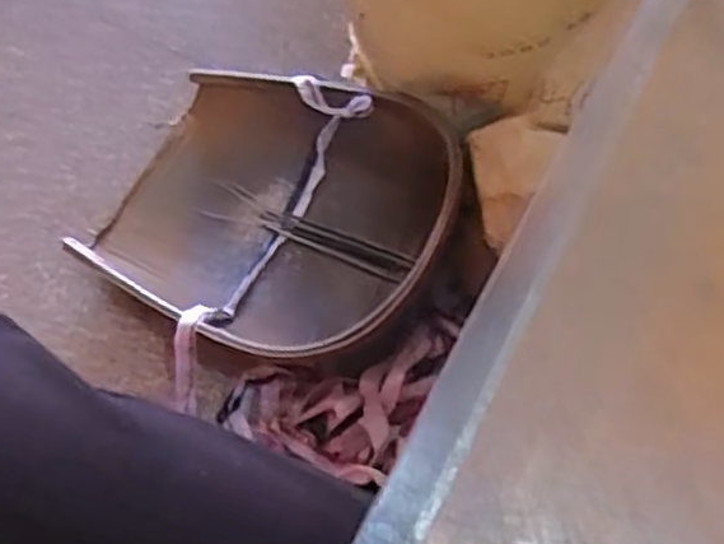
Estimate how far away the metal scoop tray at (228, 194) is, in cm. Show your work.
Edge pixels: (172, 128), (422, 292)
True size ≈ 31.8 cm
Apparent size = √((422 − 172)² + (292 − 128)²) = 299 px
Focal length ≈ 850 px
Depth = focal length × true size ÷ apparent size = 850 × 31.8 ÷ 299 = 90.4 cm
